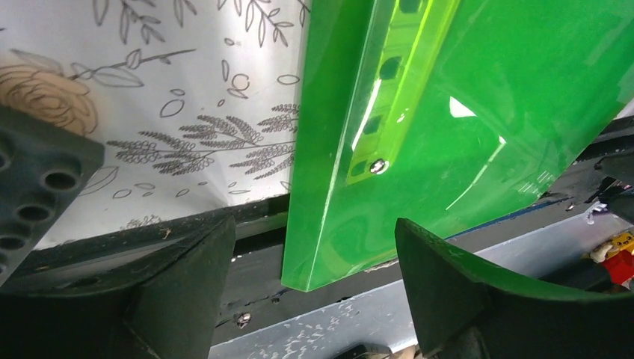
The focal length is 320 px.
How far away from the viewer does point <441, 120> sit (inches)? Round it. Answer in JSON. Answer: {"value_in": 6}
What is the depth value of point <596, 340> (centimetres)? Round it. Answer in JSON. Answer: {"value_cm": 5}
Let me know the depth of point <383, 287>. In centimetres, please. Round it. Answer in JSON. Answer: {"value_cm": 31}
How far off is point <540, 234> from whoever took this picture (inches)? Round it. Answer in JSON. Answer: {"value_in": 16}
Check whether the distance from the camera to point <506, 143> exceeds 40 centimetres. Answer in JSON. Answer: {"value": false}
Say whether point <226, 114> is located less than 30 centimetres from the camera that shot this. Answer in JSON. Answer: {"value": true}
